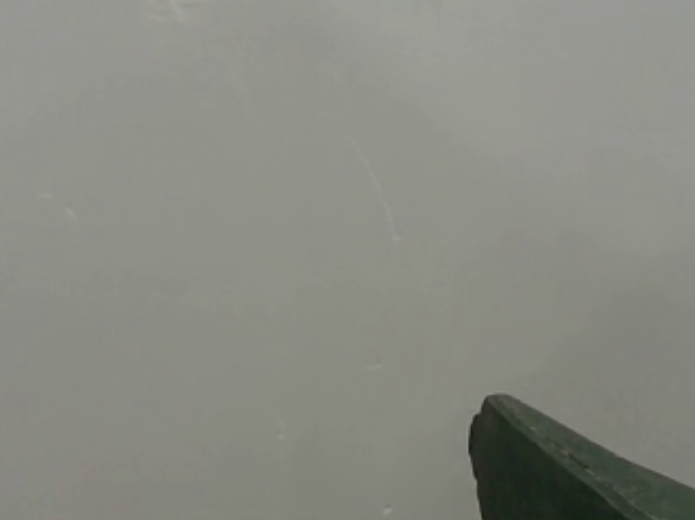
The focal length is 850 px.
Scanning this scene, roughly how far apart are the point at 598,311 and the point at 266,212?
21.0 cm

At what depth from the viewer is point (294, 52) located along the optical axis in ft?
1.559

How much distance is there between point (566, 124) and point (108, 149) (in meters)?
0.260

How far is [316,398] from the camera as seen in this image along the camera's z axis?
526mm

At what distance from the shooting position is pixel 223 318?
50.7 cm

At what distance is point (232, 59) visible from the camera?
472 millimetres

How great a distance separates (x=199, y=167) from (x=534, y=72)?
0.639ft

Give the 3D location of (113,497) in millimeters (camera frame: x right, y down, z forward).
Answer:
(-152, 154, 528)

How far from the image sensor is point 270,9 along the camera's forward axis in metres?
0.468

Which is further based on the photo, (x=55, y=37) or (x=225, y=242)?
(x=225, y=242)

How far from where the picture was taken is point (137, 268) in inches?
19.44

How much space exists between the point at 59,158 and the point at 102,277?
0.242 ft

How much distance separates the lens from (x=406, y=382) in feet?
1.738

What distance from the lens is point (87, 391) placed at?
50.9 centimetres

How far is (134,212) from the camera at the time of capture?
485 millimetres

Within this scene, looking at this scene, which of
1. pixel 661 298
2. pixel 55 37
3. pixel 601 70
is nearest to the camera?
pixel 55 37

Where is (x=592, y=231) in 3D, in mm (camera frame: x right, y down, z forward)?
(142, -16, 518)

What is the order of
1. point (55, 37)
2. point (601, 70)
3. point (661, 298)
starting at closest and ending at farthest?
point (55, 37), point (601, 70), point (661, 298)

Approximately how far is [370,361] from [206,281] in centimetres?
11.2

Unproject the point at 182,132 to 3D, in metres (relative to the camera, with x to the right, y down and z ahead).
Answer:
(-0.095, -0.072, 0.478)

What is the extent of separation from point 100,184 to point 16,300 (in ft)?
0.293

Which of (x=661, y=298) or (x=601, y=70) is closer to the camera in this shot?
(x=601, y=70)

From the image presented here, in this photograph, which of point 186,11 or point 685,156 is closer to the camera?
point 186,11
